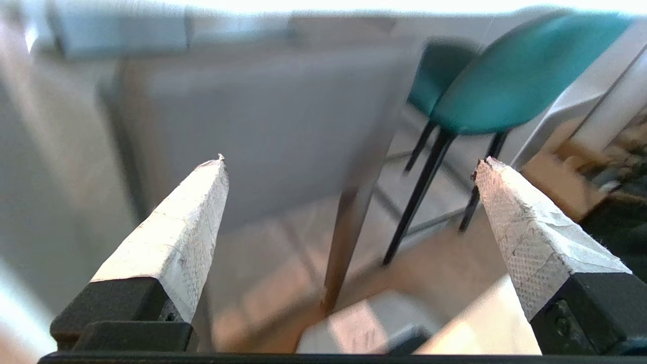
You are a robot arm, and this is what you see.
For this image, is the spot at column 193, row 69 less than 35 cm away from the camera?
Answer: yes
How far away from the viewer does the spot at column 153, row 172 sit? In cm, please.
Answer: approx. 31.6 cm
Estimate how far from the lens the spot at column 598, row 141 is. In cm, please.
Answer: approx. 148.5 cm
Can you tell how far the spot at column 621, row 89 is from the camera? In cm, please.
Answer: approx. 137.4 cm
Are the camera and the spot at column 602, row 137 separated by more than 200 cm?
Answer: no
